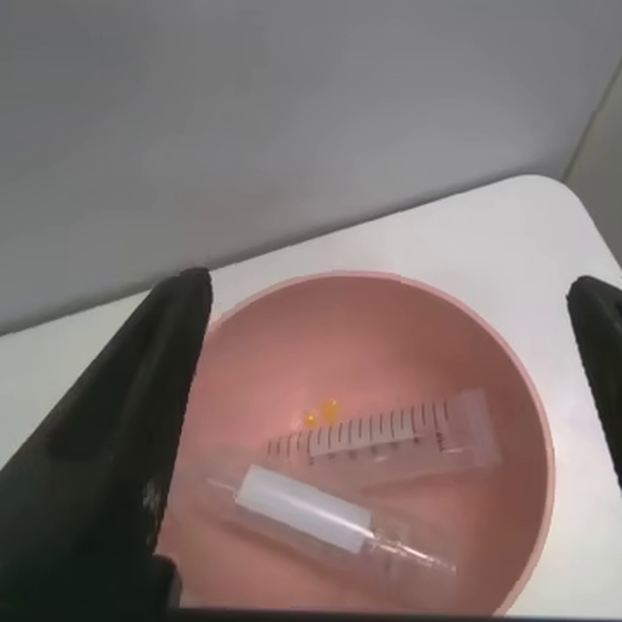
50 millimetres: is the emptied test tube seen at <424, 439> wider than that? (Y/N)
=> N
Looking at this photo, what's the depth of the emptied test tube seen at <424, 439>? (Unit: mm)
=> 257
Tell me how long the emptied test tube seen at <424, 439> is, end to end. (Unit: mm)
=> 91
